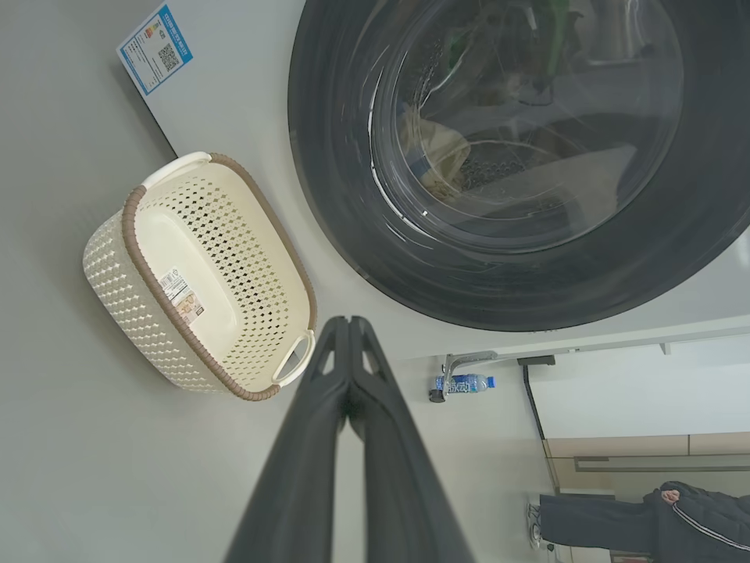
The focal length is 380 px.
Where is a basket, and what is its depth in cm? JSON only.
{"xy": [192, 264], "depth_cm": 56.7}
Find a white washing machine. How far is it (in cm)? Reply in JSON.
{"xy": [550, 181], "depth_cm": 44.0}
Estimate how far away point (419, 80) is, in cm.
43.5
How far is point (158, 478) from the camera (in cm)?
45.1
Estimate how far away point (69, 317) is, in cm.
41.3
